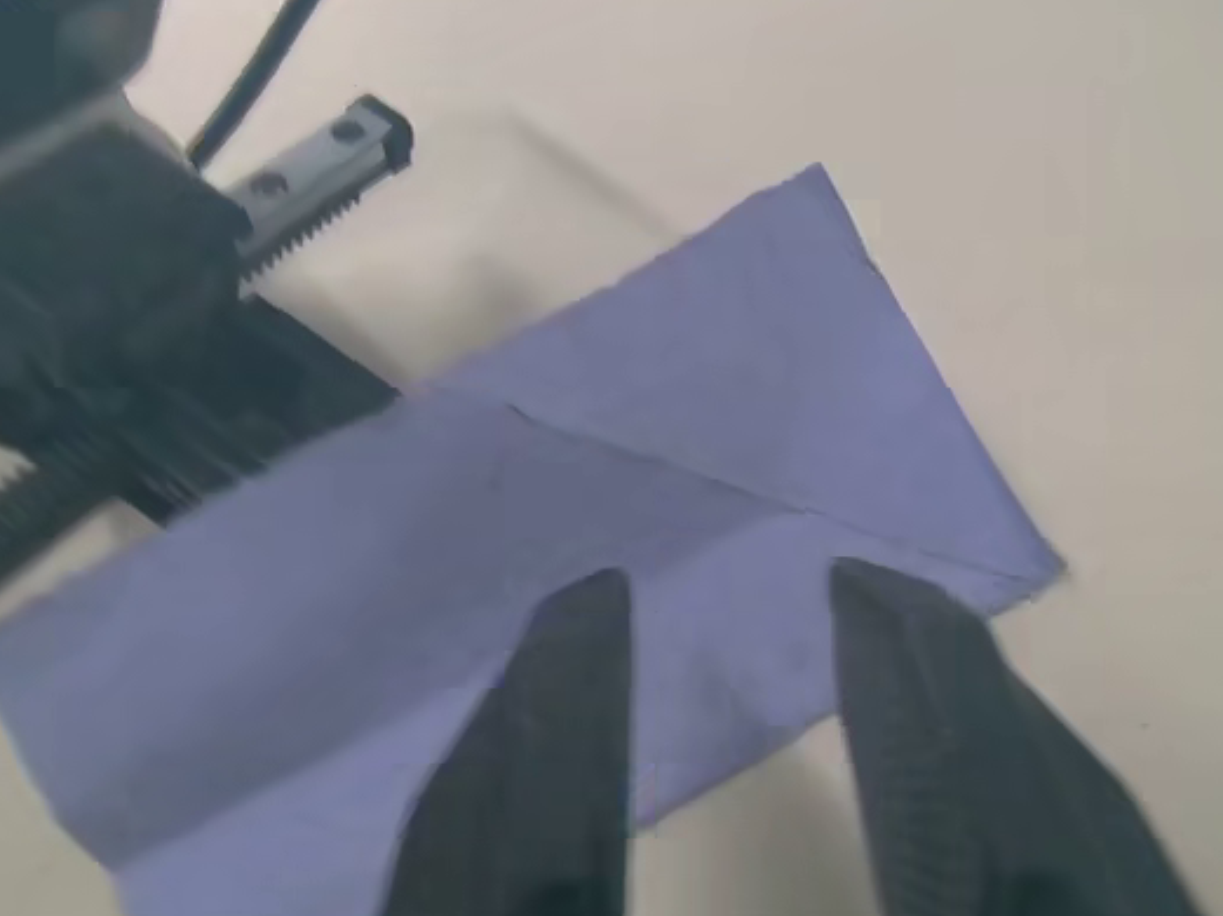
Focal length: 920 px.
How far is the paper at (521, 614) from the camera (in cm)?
13.4
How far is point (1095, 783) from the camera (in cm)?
6.5
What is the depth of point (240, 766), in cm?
12.7
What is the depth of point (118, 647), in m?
0.127
